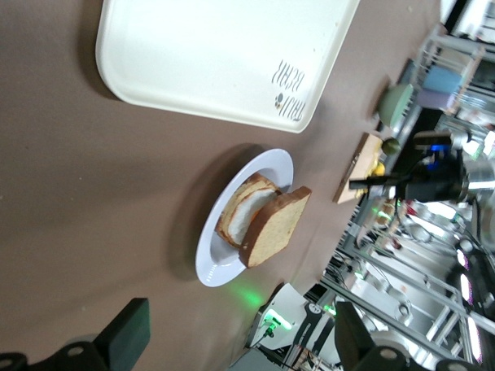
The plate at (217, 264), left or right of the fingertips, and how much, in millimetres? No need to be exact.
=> Left by 54 mm.
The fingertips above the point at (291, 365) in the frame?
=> Yes.
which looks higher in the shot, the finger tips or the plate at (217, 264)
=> The plate at (217, 264).
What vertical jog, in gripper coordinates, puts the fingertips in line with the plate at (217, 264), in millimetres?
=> Down by 54 mm.
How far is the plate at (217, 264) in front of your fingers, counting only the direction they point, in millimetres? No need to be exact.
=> 277 mm.
